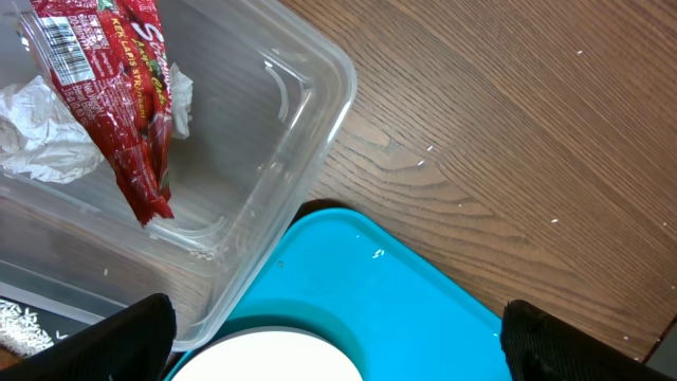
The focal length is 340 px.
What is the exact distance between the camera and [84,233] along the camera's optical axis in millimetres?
261

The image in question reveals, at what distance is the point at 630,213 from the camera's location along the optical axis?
366mm

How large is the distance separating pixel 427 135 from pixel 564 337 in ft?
0.80

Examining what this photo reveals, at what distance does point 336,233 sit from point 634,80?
31.8cm

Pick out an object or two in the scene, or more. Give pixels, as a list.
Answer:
- clear tub (286,126)
- red wrapper (116,95)

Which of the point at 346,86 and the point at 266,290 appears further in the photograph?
the point at 266,290

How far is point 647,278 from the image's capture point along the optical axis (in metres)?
0.40

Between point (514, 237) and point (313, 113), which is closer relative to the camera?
point (313, 113)

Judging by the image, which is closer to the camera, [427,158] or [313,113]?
[313,113]

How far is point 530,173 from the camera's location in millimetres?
329

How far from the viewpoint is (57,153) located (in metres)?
0.20

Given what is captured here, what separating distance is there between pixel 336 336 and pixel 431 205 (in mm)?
153

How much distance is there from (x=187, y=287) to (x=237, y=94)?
6.49 inches

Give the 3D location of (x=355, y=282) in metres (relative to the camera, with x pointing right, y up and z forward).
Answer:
(0.015, -0.083, 0.318)

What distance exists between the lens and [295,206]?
28.7 centimetres

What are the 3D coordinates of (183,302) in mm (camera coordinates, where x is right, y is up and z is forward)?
(-133, -94, 291)

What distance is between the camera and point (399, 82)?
0.28 meters

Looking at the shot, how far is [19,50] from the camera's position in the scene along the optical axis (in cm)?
22.4
